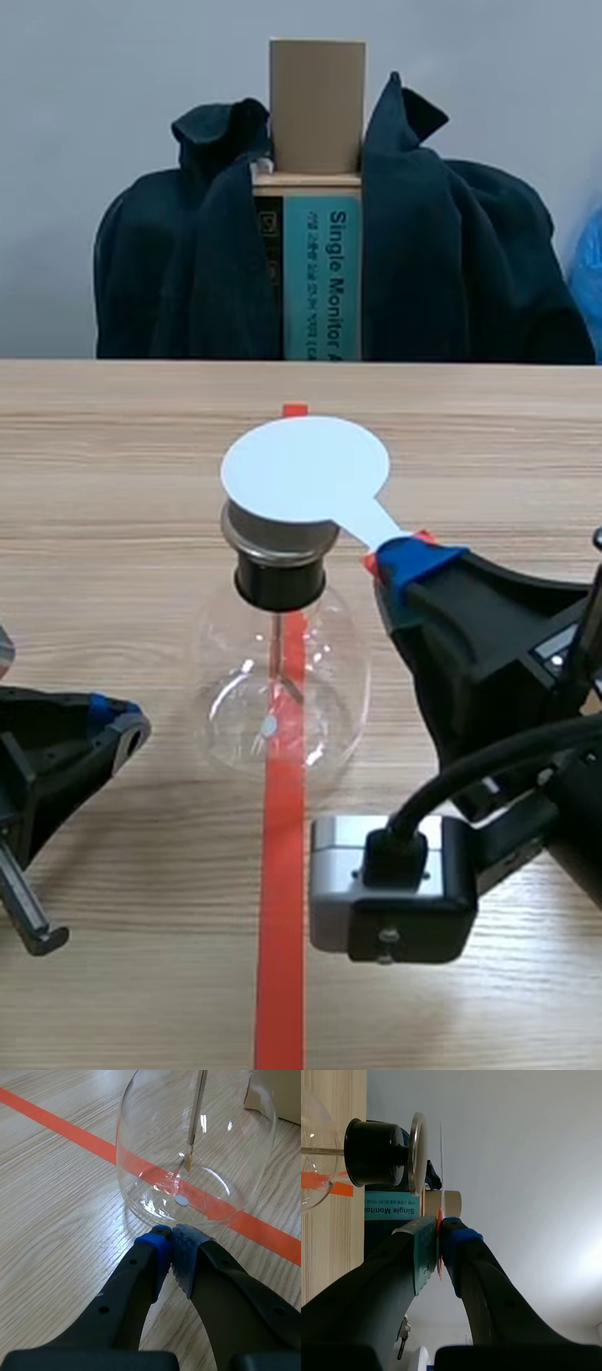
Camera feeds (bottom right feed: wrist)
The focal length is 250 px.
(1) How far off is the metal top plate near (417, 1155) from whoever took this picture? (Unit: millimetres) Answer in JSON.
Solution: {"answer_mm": 130}
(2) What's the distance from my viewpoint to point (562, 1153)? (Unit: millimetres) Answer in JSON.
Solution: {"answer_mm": 954}
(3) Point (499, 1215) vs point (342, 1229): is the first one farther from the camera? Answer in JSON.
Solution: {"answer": true}
